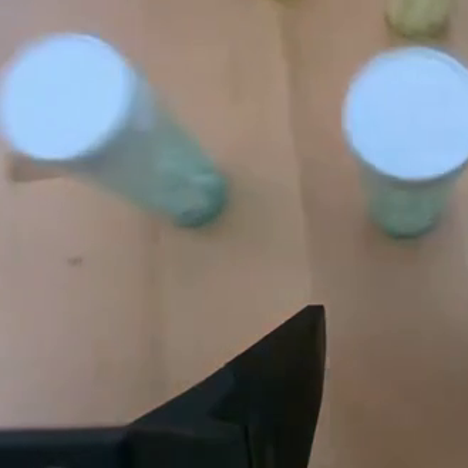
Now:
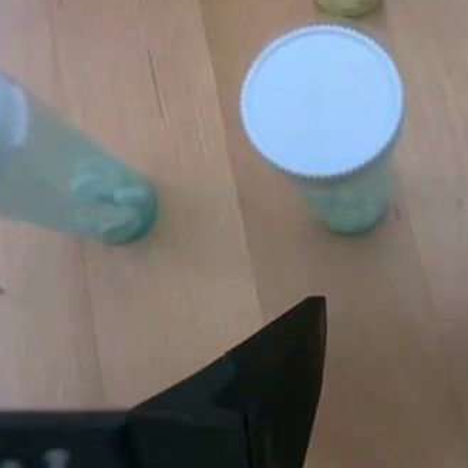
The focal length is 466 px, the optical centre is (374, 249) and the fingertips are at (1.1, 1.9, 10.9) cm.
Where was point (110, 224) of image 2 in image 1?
[186, 206]
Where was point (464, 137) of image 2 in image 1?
out of view
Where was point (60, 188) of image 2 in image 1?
[158, 170]
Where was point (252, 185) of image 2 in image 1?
[317, 183]
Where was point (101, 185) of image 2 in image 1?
[185, 171]
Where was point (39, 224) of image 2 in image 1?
[131, 200]
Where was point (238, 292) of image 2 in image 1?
[293, 283]
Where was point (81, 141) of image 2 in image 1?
[177, 130]
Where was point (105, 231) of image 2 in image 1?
[182, 212]
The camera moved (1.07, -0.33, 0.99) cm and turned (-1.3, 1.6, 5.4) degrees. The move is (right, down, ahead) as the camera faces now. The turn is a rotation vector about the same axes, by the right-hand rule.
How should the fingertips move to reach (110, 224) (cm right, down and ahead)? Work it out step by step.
In image 1: (186, 206)
Lens distortion: small
Corrected for the turn = (186, 206) rotated by (1.3, -1.6, -5.4) degrees = (167, 214)
Shift in x = 167 - 110 = 57 px
Pixels from centre = 167 - 374 = -207 px
Depth = (focal length × move right - pixels from centre × move ahead) / shift = (466 × 1.07 - (-207) × 0.99) / 57 = (498.62 - (-204.93)) / 57 = 703.55 / 57 = 12.3 cm
Right of the camera = (x - centre x) × depth / focal length = (110 - 374) × 12.3 / 466 = -7.0 cm
Down from the camera = (y - centre y) × depth / focal length = (224 - 249) × 12.3 / 466 = -0.7 cm
From the fingertips = (right, down, depth) - fingertips = (-7.0, -0.7, 12.3) - (1.1, 1.9, 10.9) = (-8.1, -2.6, 1.4) cm
Would the fingertips close on that exact spot? no
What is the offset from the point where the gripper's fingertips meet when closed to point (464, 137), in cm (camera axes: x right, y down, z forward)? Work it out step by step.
In image 1: out of view, so can't triangulate
Depth ≈ 13.6 cm
Right of the camera = (x - centre x) × depth / focal length = (464 - 374) × 13.6 / 466 = 2.6 cm
Down from the camera = (y - centre y) × depth / focal length = (137 - 249) × 13.6 / 466 = -3.3 cm
From the fingertips = (right, down, depth) - fingertips = (2.6, -3.3, 13.6) - (1.1, 1.9, 10.9) = (1.5, -5.2, 2.7) cm
Would the fingertips close on that exact spot? no
